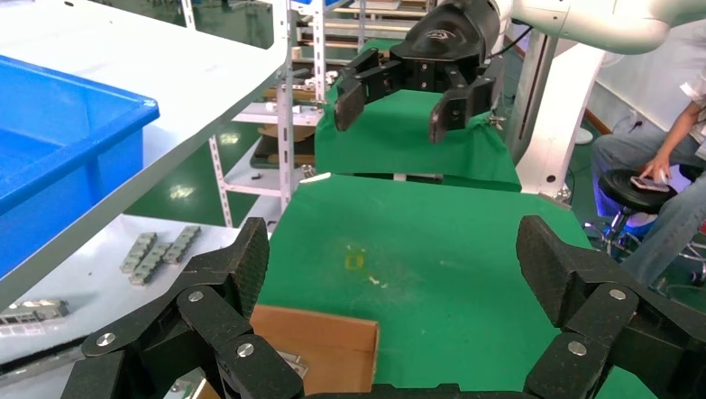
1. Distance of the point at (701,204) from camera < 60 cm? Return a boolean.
false
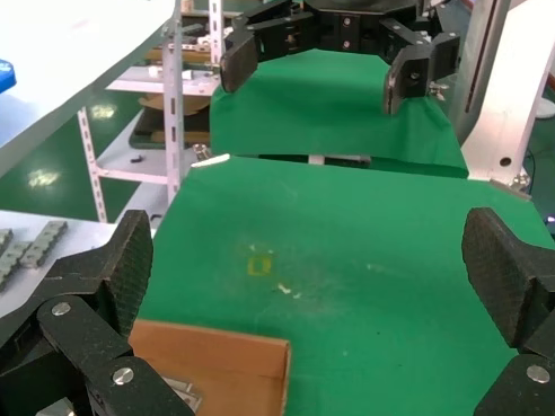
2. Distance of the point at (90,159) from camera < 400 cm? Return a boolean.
true
